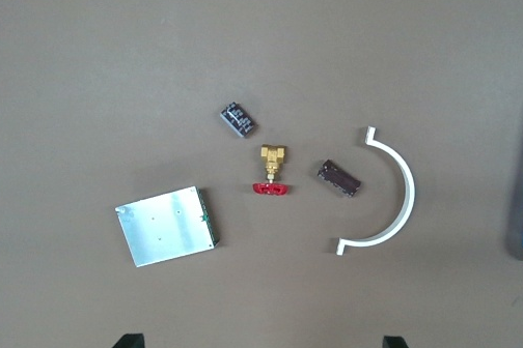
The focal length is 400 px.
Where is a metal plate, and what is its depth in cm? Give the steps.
Pixel: (166, 227)
Endpoints: (125, 238), (207, 216)
Span in pixels = sqrt((207 - 125)**2 + (238 - 216)**2) = 85 px
Actual span ~ 13.3 cm
Distance = focal length * actual span / span in pixels = 400 * 13.3 / 85 = 62.6 cm
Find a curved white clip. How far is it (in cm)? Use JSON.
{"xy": [408, 201], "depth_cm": 59.9}
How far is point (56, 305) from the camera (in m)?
0.680
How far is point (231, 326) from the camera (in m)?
0.673
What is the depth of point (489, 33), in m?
0.571
